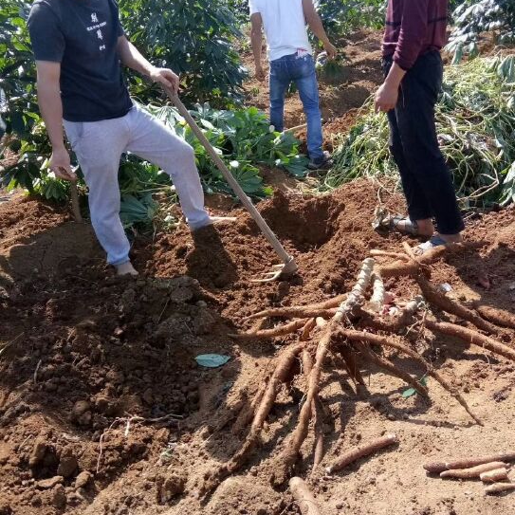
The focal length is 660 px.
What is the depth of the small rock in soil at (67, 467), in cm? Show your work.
Edges: (67, 455), (67, 478)
Actual size: about 8.0 cm
Size in pixels = 478 - 455 = 23 px
Depth = focal length * actual size / size in pixels = 660 * 8.0 / 23 = 229.6 cm
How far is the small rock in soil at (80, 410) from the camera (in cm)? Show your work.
Edges: (71, 410), (90, 410)
Actual size: about 7.3 cm
Size in pixels = 90 - 71 = 19 px
Depth = focal length * actual size / size in pixels = 660 * 7.3 / 19 = 253.6 cm
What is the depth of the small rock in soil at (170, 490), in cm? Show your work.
Edges: (172, 474), (172, 501)
Actual size: about 9.0 cm
Size in pixels = 501 - 474 = 27 px
Depth = focal length * actual size / size in pixels = 660 * 9.0 / 27 = 220.0 cm
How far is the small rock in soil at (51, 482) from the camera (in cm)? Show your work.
Edges: (36, 486), (63, 478)
Actual size: about 9.9 cm
Size in pixels = sqrt((63 - 36)^2 + (486 - 478)^2) = 28 px
Depth = focal length * actual size / size in pixels = 660 * 9.9 / 28 = 233.4 cm
